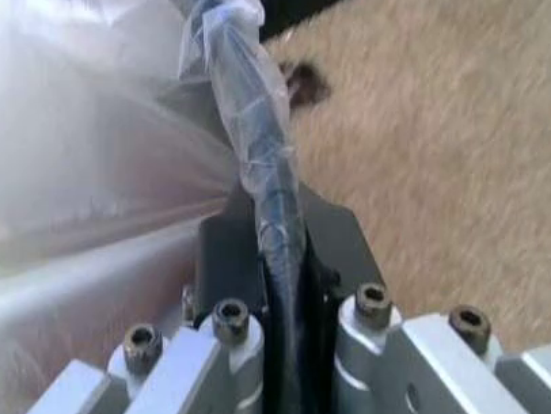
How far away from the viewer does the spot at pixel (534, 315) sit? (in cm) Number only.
32.5
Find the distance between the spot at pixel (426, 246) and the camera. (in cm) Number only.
36.1
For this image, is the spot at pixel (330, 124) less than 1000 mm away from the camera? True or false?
true
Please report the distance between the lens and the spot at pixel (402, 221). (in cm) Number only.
37.2
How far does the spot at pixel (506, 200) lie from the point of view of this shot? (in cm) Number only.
34.8
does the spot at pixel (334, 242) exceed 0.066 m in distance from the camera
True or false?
true
